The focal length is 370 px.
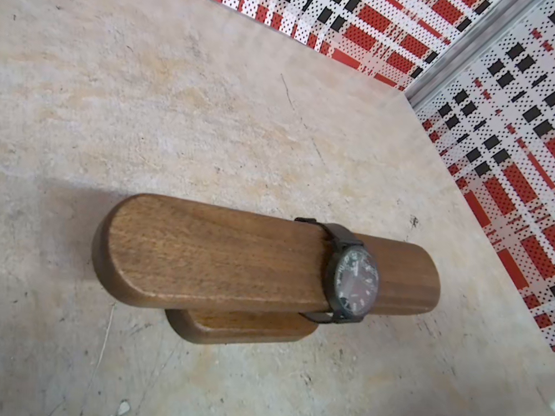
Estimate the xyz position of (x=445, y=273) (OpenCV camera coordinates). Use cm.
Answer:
(20.6, 8.0, 51.0)

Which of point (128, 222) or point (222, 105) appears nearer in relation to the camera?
point (128, 222)

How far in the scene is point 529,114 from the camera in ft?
2.398

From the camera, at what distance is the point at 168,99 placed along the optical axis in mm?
351

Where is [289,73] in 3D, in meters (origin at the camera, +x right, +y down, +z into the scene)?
(0.013, -0.175, 0.546)

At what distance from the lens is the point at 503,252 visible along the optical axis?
0.728 metres

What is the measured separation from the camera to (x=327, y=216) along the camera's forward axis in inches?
16.33

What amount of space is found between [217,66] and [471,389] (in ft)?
1.386

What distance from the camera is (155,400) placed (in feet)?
0.667

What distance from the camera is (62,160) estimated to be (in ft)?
0.803

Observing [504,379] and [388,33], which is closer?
[504,379]

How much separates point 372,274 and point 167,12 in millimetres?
367

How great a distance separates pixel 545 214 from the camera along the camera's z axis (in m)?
0.695

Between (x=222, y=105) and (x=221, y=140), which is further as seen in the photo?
(x=222, y=105)

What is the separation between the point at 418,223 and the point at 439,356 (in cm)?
18.1

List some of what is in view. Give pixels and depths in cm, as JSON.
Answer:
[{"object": "brown T-shaped stand", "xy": [209, 259], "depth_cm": 17.4}, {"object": "black watch", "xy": [353, 278], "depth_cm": 22.9}]

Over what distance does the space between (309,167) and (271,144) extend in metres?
0.054

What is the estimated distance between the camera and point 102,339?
7.91 inches
